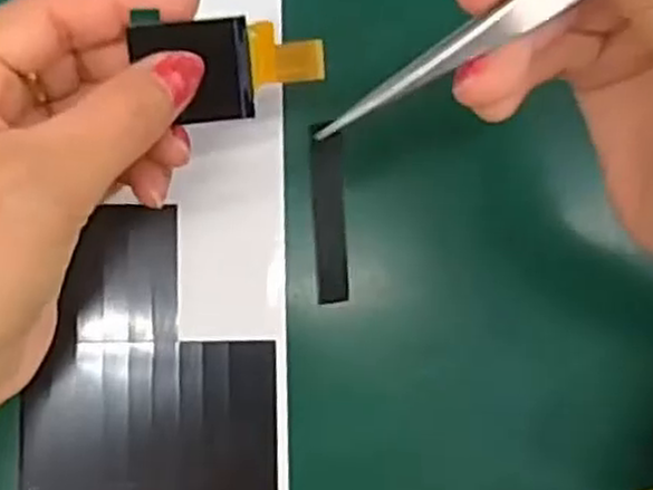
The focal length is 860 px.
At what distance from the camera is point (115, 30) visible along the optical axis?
0.728ft

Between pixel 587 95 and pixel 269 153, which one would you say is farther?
pixel 269 153

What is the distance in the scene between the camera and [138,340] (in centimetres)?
31.4

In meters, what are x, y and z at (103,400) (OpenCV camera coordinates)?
(-0.082, 0.057, 0.310)

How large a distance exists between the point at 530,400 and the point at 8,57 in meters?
0.219

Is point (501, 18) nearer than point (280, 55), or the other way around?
point (501, 18)

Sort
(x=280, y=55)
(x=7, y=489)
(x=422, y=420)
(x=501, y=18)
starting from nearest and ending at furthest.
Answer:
(x=501, y=18)
(x=280, y=55)
(x=7, y=489)
(x=422, y=420)

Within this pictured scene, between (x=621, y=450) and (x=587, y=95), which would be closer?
(x=587, y=95)

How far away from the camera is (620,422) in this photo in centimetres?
30.7

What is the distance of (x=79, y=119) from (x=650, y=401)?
21.3 centimetres

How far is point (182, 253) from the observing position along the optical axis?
0.280 metres

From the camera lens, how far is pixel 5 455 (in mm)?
265

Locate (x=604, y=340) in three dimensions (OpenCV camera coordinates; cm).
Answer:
(9.8, 3.4, 31.5)

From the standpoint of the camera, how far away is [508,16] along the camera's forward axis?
0.190 meters

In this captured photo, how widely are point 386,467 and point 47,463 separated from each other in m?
0.128

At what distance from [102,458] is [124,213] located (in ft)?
0.292

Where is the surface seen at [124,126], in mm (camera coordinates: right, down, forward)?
(-50, -29, 207)

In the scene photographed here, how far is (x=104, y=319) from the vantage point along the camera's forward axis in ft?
1.025

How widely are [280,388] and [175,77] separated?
4.40 inches

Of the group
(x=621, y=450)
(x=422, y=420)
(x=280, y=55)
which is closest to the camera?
(x=280, y=55)

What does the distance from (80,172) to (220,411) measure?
143 millimetres

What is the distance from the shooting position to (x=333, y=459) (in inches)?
13.46

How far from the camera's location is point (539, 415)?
0.322 m
